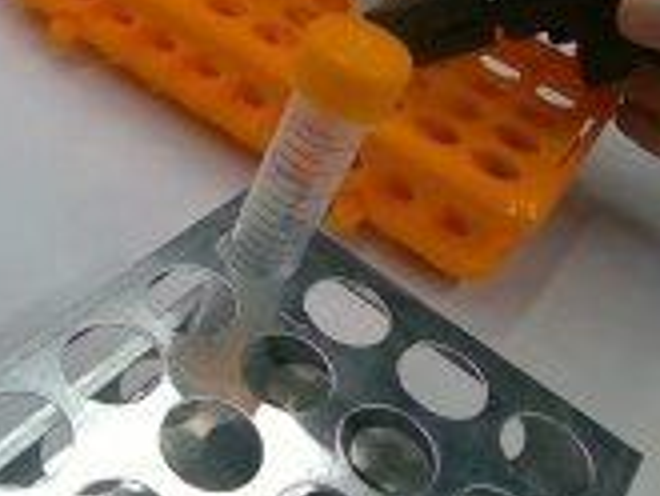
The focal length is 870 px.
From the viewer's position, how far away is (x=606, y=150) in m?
0.421

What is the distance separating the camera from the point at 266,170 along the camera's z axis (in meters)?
0.174

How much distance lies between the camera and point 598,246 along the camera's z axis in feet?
1.188

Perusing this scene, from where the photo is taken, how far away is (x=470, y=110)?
32.0 cm

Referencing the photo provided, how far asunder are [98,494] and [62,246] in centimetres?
14.6

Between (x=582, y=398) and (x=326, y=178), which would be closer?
(x=326, y=178)

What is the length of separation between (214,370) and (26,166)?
0.159 metres

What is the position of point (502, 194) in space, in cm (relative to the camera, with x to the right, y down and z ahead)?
(5.3, -1.8, 28.1)

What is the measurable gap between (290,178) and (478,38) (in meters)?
0.147

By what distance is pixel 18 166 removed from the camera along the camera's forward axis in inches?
11.40

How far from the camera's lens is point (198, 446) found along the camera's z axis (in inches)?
6.00

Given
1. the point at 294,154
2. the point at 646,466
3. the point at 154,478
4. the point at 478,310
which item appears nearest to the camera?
the point at 154,478

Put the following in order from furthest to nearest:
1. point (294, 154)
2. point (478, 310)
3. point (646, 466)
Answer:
1. point (478, 310)
2. point (646, 466)
3. point (294, 154)

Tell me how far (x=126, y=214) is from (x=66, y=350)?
139mm

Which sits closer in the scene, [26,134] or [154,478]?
[154,478]

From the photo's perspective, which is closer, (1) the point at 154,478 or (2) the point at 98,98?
(1) the point at 154,478

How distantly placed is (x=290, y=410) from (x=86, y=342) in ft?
0.131

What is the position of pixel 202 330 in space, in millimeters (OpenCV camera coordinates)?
(-25, 16, 170)

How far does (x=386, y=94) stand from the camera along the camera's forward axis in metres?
0.159

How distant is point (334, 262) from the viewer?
0.197m

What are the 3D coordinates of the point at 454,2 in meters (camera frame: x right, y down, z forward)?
(0.041, -0.082, 0.289)

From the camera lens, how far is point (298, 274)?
19.0 centimetres

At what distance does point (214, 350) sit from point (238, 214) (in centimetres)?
4.1
